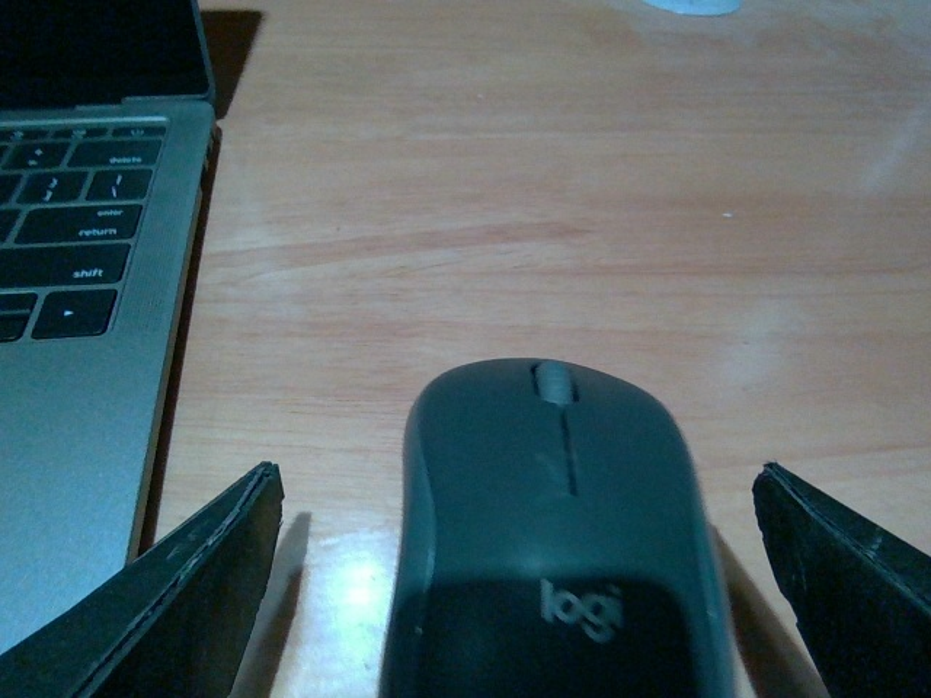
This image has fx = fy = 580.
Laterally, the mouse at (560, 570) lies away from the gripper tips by 0.6 cm right.
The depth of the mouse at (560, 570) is 8.1 cm.
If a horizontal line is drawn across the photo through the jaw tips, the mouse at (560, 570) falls below it.
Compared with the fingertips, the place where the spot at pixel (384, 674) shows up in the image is lower.
